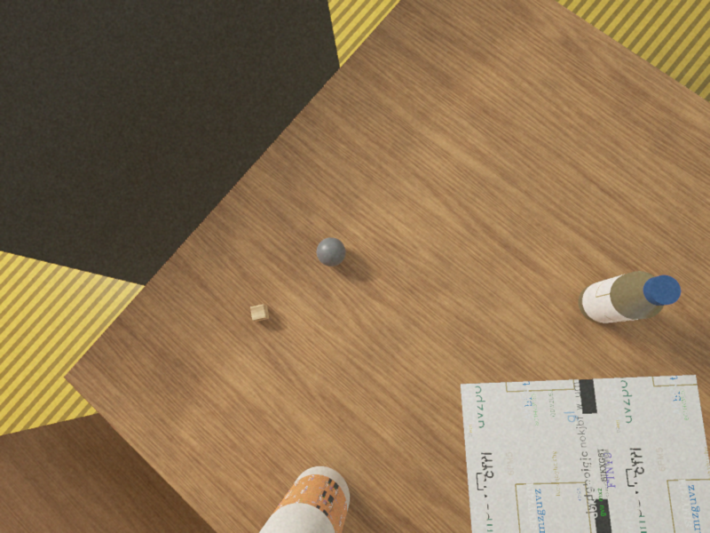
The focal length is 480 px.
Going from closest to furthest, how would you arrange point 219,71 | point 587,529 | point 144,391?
point 587,529 → point 144,391 → point 219,71

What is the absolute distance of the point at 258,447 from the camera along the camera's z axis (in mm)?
642

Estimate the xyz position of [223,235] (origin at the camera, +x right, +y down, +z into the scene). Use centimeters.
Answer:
(-18.9, -4.4, 69.4)

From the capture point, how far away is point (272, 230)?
0.689 m

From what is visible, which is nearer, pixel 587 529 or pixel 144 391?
pixel 587 529

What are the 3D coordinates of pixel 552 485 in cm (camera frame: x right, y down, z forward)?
(24.9, 27.6, 60.8)

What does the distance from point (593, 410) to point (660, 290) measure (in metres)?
0.210

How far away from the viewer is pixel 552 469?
0.611m

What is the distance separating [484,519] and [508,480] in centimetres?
5.8

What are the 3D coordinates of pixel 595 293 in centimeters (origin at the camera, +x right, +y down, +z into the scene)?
(29.4, 3.3, 58.8)

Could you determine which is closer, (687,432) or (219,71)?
(687,432)

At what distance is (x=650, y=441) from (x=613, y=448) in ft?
0.154

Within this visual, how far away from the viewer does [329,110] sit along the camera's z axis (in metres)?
0.712

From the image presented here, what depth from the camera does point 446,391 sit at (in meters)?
0.636

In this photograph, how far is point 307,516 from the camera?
45.4cm

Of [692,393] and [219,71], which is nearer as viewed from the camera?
[692,393]

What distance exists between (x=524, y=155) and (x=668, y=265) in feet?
0.780

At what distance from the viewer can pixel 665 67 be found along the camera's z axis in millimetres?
1525

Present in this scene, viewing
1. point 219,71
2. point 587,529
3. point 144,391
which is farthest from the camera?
point 219,71

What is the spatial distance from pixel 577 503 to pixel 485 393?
170 millimetres

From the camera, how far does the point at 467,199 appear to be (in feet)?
2.216

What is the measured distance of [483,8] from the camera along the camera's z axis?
2.364 ft

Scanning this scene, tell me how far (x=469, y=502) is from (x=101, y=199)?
925mm
